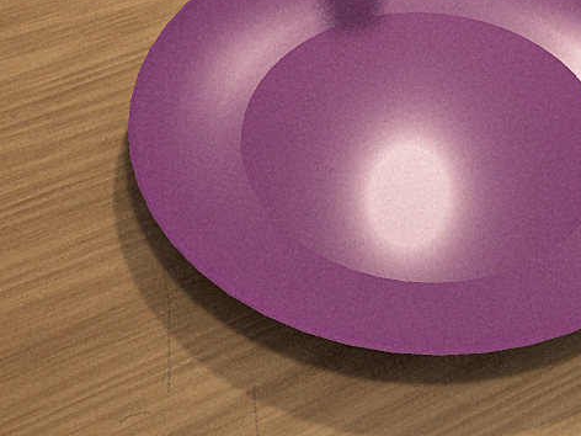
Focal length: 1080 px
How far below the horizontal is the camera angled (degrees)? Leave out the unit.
51

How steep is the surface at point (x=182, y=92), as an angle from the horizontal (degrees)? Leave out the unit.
21

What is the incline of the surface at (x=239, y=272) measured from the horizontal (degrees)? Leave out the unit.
24

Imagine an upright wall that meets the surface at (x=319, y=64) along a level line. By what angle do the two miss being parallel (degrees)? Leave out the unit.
90

